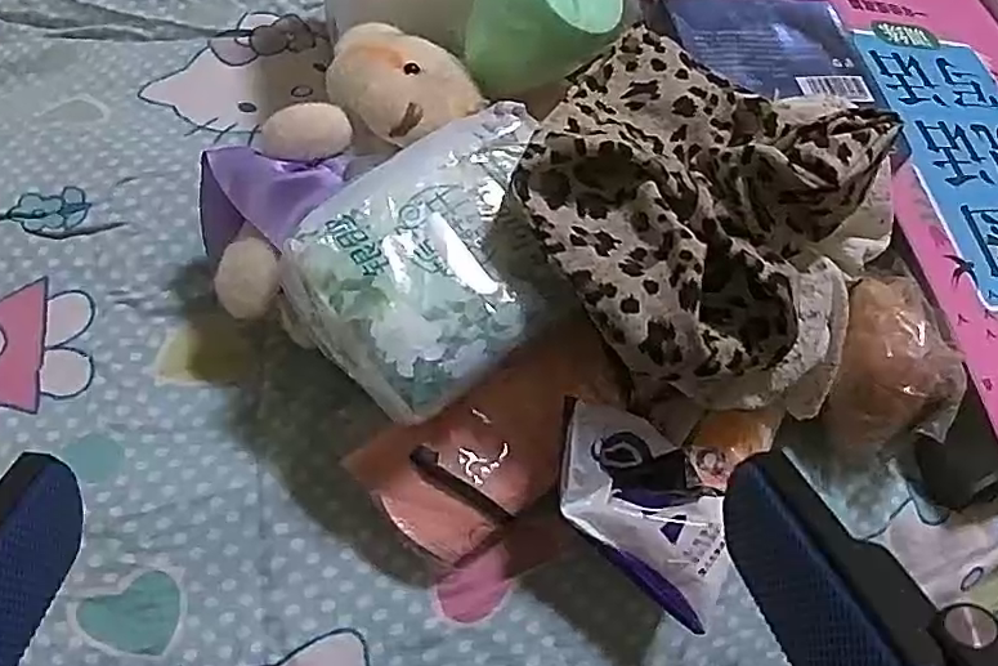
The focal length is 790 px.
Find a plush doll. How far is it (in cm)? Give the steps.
Location: (398, 85)
Endpoints: (211, 256), (434, 44)
Span in pixels = √((434 − 211)² + (256 − 44)²) = 308 px
True span ≈ 9.0 cm
Depth = focal length × true span / span in pixels = 790 × 9.0 / 308 = 23.1 cm
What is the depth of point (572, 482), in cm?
18.0
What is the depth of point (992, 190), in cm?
29.4
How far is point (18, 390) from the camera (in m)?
0.211
